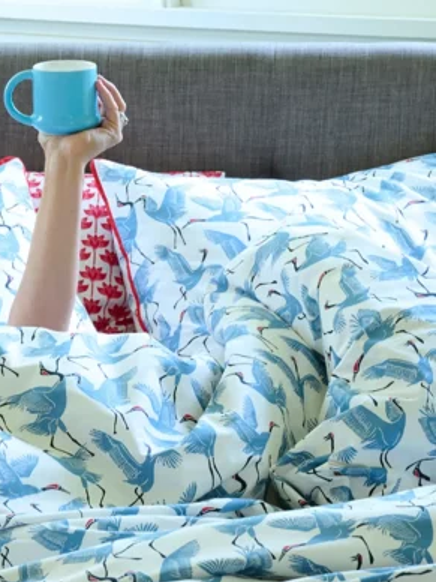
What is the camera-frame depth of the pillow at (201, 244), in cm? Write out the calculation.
Edge pixels: (98, 184), (314, 184)
Actual size parallel to the image plane ≈ 29.9 cm
Apparent size = 314 − 98 = 216 px
Focal length ≈ 2670 px
Depth = focal length × actual size / apparent size = 2670 × 29.9 / 216 = 369.6 cm
